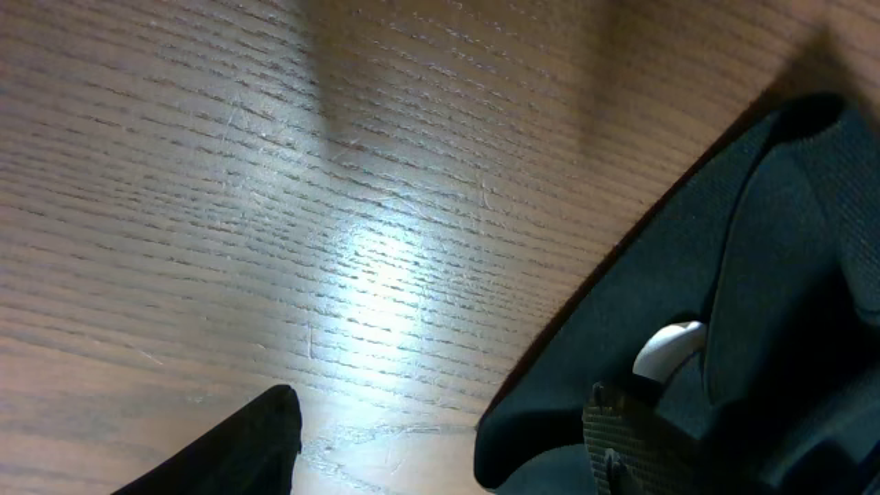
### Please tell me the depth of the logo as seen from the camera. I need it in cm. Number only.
16

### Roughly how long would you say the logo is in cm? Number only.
3

